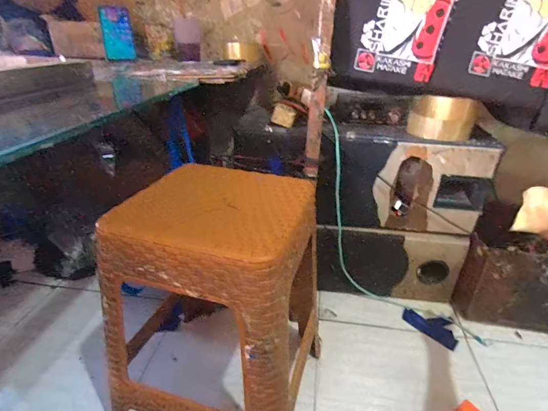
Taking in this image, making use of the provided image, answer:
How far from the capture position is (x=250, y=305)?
1.456ft

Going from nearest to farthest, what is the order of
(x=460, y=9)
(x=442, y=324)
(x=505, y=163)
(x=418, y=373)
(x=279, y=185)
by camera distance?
(x=279, y=185) → (x=460, y=9) → (x=418, y=373) → (x=442, y=324) → (x=505, y=163)

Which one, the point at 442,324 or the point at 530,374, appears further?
the point at 442,324

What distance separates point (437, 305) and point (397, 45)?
72.2 cm

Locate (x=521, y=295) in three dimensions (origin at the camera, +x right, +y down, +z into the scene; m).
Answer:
(0.689, 0.251, 0.935)

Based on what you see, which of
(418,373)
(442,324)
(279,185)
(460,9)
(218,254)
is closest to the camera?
(218,254)

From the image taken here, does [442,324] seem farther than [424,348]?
Yes

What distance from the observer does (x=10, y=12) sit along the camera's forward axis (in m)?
1.043

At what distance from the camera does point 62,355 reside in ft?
2.950

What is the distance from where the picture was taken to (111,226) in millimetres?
482

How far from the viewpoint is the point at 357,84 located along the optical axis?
81.3cm

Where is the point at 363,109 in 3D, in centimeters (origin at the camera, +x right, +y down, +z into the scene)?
(24.3, -26.3, 92.7)

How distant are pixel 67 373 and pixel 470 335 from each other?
3.488 feet

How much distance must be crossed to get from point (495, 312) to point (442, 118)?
590mm

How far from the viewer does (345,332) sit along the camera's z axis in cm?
93.2

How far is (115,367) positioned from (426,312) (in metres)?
0.835

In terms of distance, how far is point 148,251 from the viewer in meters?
0.457

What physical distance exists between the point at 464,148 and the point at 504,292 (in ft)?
1.486

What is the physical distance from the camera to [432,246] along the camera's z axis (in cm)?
94.6

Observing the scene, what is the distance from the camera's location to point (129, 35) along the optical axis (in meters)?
0.932

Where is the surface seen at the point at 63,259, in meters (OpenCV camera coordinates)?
(-0.669, 0.172, 1.087)

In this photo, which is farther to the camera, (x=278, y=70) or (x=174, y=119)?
(x=278, y=70)

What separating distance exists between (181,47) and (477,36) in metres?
0.743
